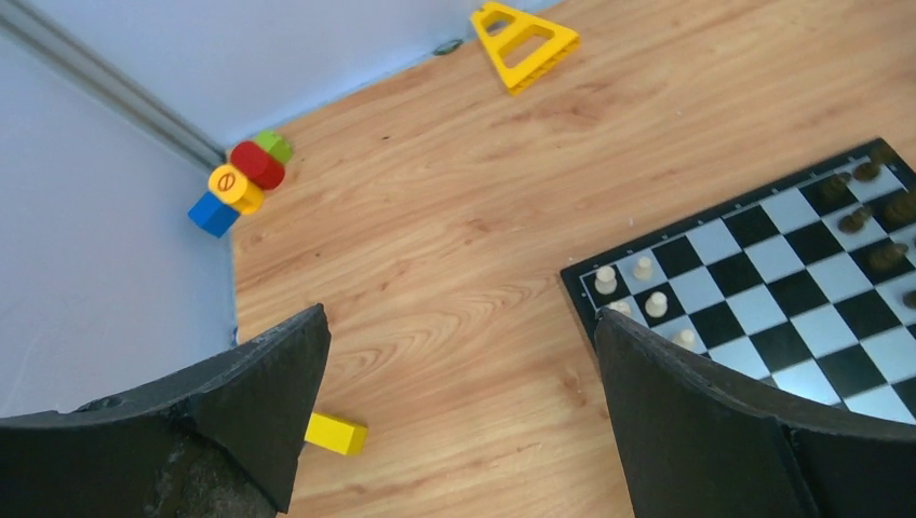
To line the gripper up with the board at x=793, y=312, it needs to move 252 mm right.
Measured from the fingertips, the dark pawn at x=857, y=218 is 360 mm away.
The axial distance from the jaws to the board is 114 mm.
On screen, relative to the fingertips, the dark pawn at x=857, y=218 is higher.
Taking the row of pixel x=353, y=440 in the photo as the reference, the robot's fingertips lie above it.
